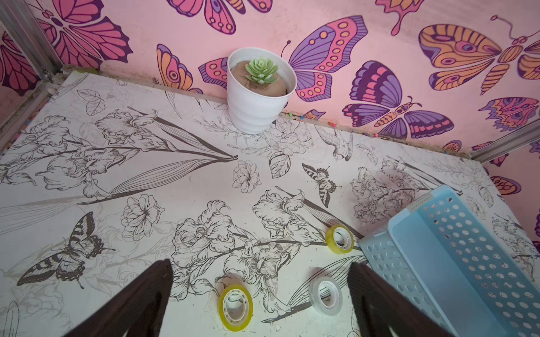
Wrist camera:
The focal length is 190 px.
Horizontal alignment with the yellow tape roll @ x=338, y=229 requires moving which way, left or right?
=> right
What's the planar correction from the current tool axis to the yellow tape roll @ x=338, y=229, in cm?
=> right 14.1 cm, down 16.7 cm
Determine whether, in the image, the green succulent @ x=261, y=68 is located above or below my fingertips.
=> above
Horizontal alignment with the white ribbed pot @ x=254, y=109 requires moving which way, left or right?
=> left
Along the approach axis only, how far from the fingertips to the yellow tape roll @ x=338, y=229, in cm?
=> 19.6 cm
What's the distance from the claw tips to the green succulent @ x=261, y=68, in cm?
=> 31.9 cm
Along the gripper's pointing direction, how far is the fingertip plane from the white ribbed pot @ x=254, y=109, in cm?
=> 27.6 cm
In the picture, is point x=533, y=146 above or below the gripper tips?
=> above
